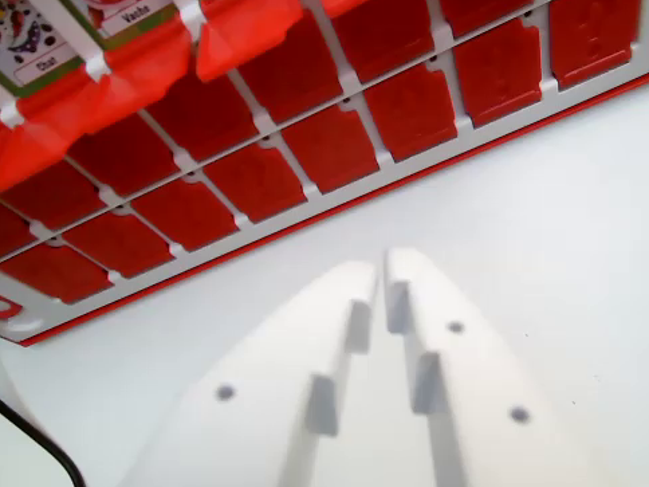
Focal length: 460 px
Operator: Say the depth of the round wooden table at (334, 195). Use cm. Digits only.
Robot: round wooden table not found
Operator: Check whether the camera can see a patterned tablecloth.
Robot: no
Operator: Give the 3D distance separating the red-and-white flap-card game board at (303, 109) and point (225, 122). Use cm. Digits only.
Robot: 2.6
